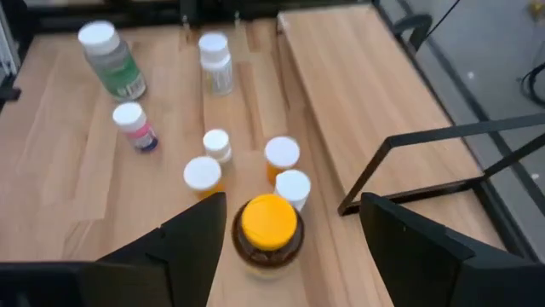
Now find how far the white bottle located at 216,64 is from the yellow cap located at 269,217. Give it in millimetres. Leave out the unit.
287
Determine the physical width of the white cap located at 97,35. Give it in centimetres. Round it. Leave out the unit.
5
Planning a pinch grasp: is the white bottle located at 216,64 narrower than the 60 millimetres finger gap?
yep
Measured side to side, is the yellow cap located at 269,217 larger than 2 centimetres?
yep
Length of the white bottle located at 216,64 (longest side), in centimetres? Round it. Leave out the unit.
10
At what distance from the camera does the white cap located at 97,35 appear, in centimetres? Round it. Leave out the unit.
39
